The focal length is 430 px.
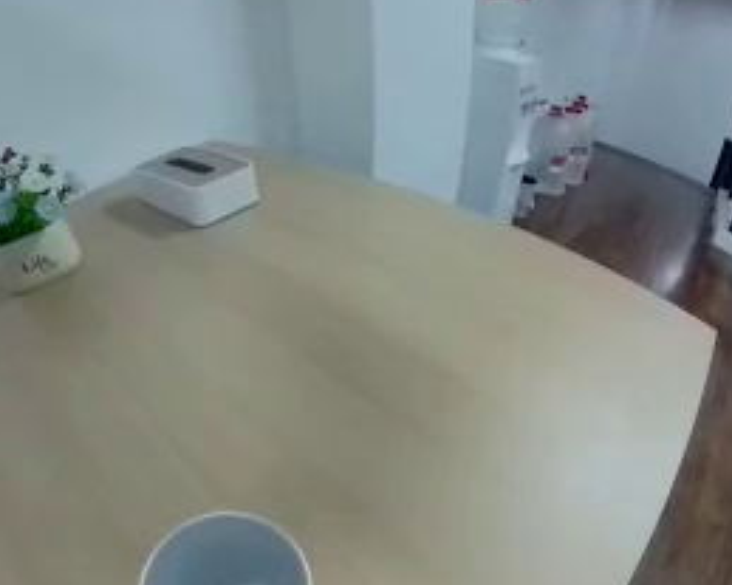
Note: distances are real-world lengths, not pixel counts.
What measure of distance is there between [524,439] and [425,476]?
94 millimetres

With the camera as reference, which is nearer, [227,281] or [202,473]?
[202,473]

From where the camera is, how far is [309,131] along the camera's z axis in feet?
4.028

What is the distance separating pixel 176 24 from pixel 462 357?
91.3cm

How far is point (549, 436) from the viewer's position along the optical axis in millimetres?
352

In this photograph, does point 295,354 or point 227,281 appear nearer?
point 295,354

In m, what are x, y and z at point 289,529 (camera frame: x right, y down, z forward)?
(-0.045, 0.162, 0.263)

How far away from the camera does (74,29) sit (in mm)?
675

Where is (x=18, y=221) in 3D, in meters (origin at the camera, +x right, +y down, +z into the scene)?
(-0.434, -0.120, 0.444)

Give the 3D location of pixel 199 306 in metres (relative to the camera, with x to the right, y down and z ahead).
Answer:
(-0.186, 0.011, 0.465)

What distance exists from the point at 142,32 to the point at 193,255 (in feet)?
1.965

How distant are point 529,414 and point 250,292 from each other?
31.5 cm

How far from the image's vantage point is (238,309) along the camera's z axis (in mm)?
461

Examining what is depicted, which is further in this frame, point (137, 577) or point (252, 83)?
point (252, 83)

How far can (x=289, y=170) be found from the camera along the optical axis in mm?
794

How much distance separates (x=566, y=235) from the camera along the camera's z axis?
97.96 inches

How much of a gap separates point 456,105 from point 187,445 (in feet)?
4.483

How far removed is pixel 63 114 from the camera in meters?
0.710

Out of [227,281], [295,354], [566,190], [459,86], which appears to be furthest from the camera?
[566,190]

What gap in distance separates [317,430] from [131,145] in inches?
32.46

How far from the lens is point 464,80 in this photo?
1392 millimetres

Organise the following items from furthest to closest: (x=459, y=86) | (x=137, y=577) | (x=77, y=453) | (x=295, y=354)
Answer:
(x=459, y=86) → (x=295, y=354) → (x=77, y=453) → (x=137, y=577)

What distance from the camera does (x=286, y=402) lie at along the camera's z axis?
35.8 cm
